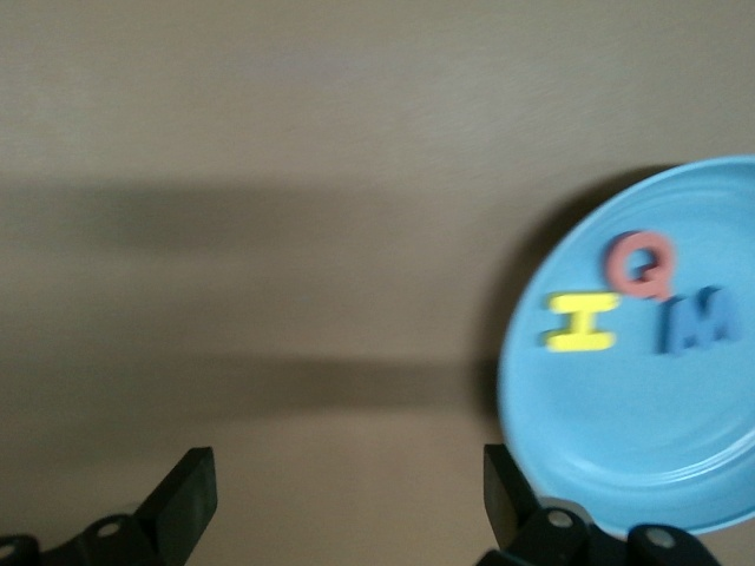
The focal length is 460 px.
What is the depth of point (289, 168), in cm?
20.2
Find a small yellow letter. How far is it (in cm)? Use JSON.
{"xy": [580, 336], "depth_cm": 22.1}
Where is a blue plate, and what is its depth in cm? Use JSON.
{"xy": [628, 376], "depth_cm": 23.5}
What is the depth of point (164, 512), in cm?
11.4
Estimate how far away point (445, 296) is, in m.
0.22
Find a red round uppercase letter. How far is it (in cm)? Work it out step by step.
Position in the image: (651, 285)
Edges: (605, 260), (672, 268)
Apparent size = sqrt((672 - 605)^2 + (268 - 260)^2) = 67 px
Real size: about 3.3 cm
Depth = focal length * real size / apparent size = 460 * 3.3 / 67 = 22.7 cm
